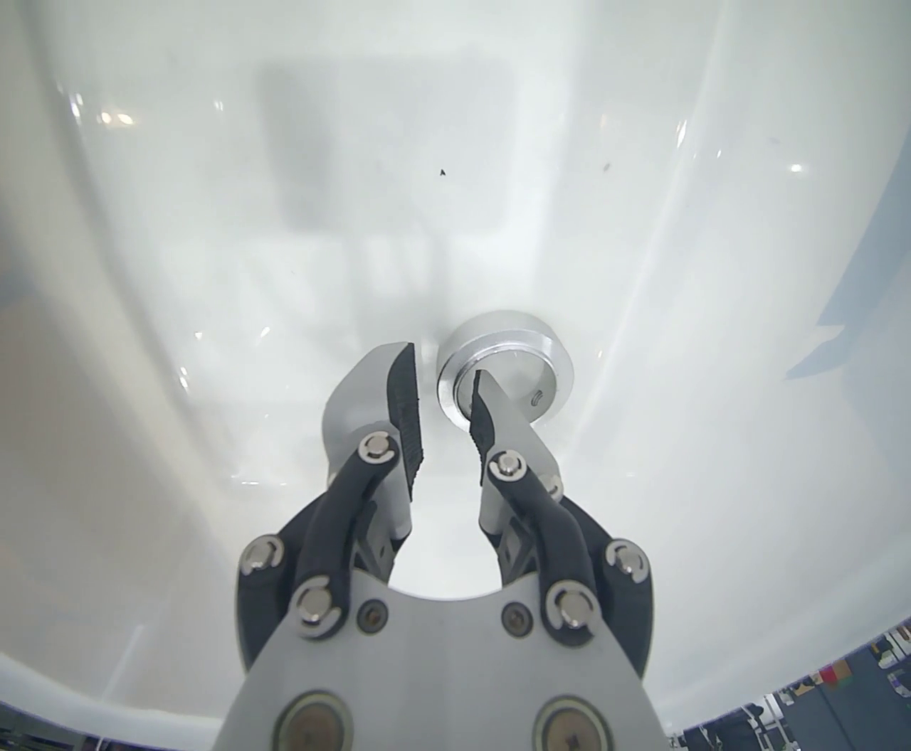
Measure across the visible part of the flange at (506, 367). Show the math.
Real size ≈ 4.8 cm
Edge pixels: (438, 376), (570, 360)
Size in the image = √((570 − 438)² + (376 − 360)²) = 133 px
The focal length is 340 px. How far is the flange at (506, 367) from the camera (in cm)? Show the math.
Depth = focal length × real size / size in the image = 340 × 4.8 / 133 = 12.3 cm
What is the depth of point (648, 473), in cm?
17.6
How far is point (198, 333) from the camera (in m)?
0.12
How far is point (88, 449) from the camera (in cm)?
12.1
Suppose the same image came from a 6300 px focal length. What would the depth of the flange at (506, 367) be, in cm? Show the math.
Depth = focal length × real size / size in the image = 6300 × 4.8 / 133 = 227.4 cm
